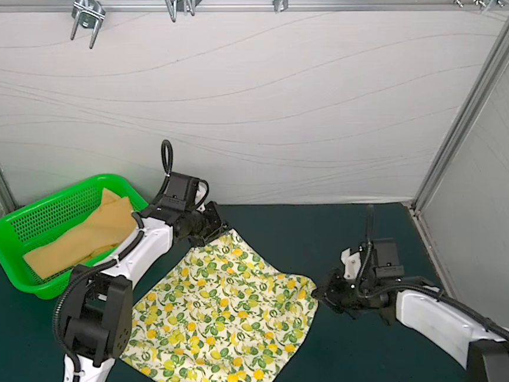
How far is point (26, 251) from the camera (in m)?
1.124
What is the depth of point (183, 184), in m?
0.837
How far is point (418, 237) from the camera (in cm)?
119.4
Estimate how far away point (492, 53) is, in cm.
93.5
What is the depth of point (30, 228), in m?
1.128
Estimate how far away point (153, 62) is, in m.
0.943
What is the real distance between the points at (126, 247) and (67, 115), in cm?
51.8
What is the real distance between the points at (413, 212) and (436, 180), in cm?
11.8
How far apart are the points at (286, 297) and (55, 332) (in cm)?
58.8
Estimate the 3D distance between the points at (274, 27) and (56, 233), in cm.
73.2
